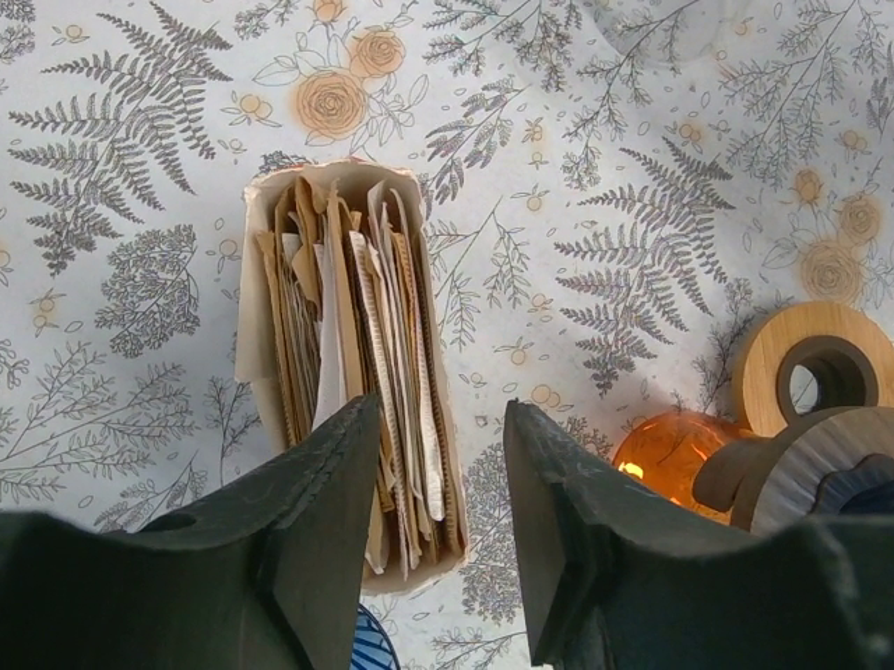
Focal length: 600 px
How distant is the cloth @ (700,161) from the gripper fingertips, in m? 0.290 meters.
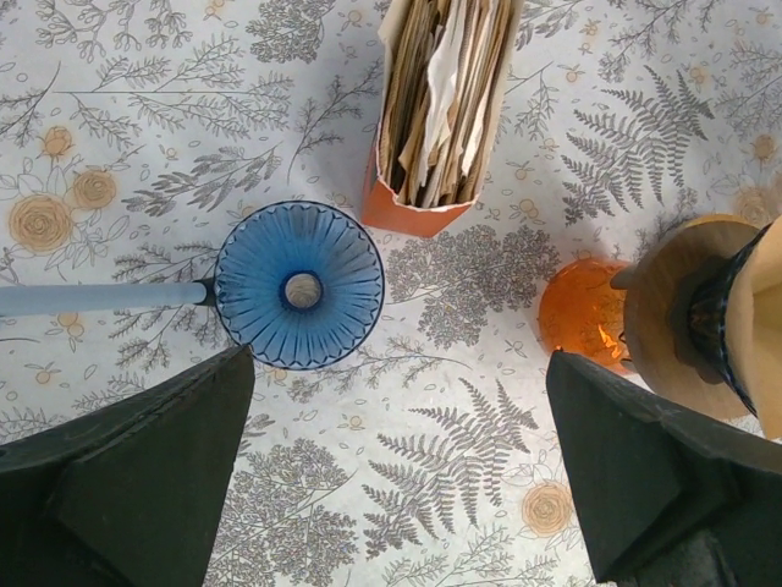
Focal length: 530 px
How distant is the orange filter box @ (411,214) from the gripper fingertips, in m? 0.154 meters.
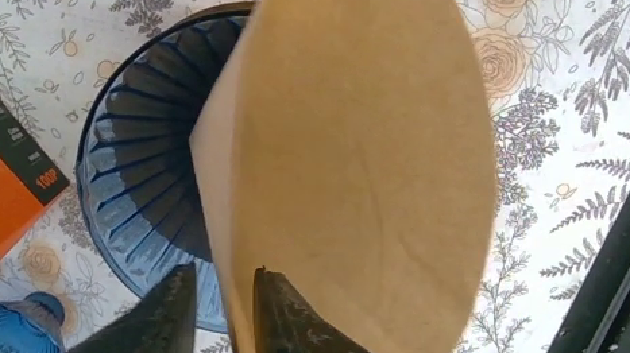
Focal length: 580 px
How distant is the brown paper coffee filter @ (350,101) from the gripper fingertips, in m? 0.055 meters.
